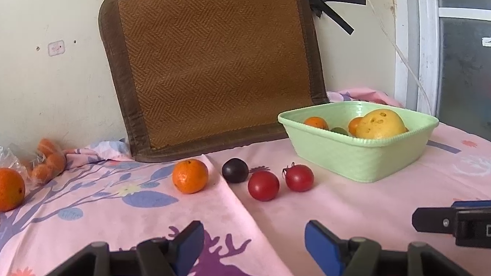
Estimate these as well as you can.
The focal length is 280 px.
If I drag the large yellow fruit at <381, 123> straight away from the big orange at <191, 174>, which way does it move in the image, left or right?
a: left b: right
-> b
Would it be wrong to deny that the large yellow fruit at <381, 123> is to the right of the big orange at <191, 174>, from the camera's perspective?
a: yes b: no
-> a
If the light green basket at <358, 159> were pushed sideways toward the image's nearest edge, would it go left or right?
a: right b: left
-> a
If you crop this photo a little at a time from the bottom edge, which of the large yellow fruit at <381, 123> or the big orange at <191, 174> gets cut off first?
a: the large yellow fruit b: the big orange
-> b
